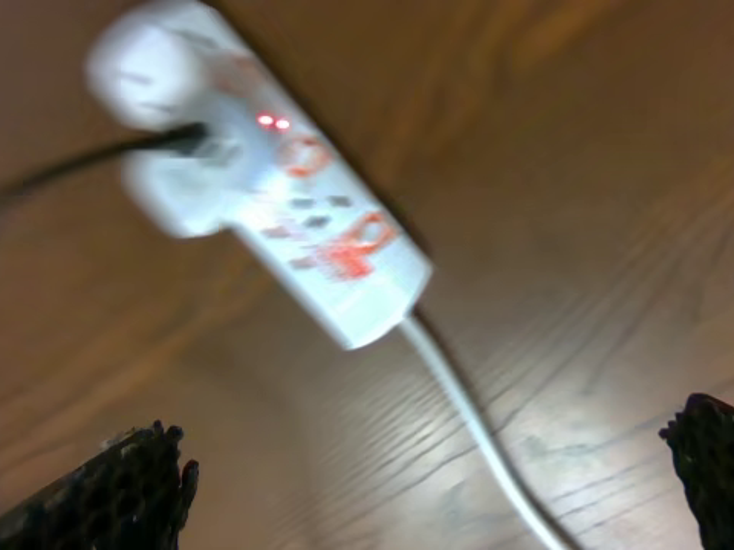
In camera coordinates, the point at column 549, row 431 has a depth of 0.310 meters.
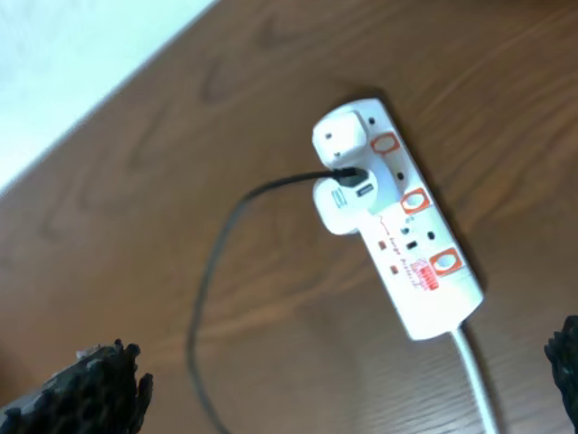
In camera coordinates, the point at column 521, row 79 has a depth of 0.316 meters.
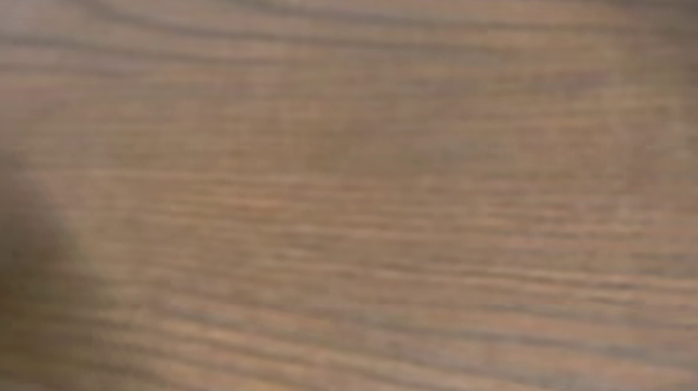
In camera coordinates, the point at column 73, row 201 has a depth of 0.442 meters.
